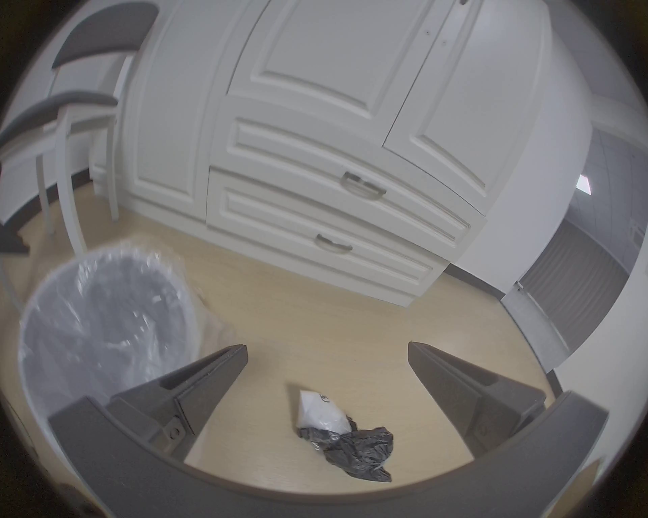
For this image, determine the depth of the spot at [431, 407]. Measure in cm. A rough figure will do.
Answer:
Somewhere near 35 centimetres.
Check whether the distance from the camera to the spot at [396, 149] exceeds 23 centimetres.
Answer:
yes
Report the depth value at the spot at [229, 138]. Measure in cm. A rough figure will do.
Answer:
Around 34 centimetres.
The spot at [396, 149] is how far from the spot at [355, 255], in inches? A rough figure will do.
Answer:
It comes to 12 inches.
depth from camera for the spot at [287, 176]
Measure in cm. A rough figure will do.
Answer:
Roughly 39 centimetres.
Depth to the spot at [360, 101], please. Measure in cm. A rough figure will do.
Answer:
About 30 centimetres from the camera.
